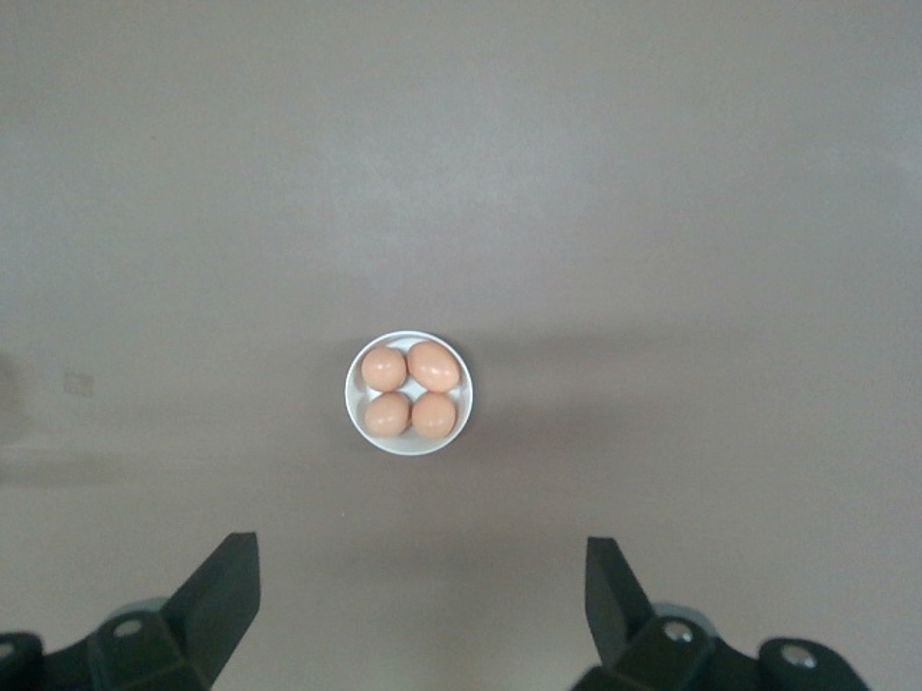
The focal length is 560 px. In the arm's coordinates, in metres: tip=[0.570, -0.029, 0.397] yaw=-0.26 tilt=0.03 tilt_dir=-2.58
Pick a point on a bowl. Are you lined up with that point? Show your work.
Bowl: pixel (411, 442)
Going straight down, the gripper lands at: (457, 358)
Error right in the image ≈ -0.045 m
Error up in the image ≈ -0.083 m
Image right, in the arm's axes = (cos(yaw), sin(yaw)) = (cos(-0.26), sin(-0.26)) = (0.966, -0.257)
Image up, in the arm's axes = (-sin(yaw), cos(yaw)) = (0.257, 0.966)
Move = error right × image right + error up × image up = -0.045 × (0.966, -0.257) + (-0.083) × (0.257, 0.966) = (-0.065, -0.069) m
Goal = tip + move = (0.570, -0.029) + (-0.065, -0.069) = (0.505, -0.098) m
Distance to move = √((-0.065)² + (-0.069)²) = 0.095 m
Lined up (within 0.02 m)? 0.095 ≥ 0.02, so no
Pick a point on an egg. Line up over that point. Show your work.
Egg: pixel (434, 366)
Going straight down, the gripper lands at: (457, 358)
Error right in the image ≈ -0.021 m
Error up in the image ≈ -0.007 m
Image right, in the arm's axes = (cos(yaw), sin(yaw)) = (cos(-0.26), sin(-0.26)) = (0.966, -0.257)
Image up, in the arm's axes = (-sin(yaw), cos(yaw)) = (0.257, 0.966)
Move = error right × image right + error up × image up = -0.021 × (0.966, -0.257) + (-0.007) × (0.257, 0.966) = (-0.022, -0.001) m
Goal = tip + move = (0.570, -0.029) + (-0.022, -0.001) = (0.548, -0.030) m
Distance to move = √((-0.022)² + (-0.001)²) = 0.022 m
Lined up already (within 0.02 m)? 0.022 ≥ 0.02, so no
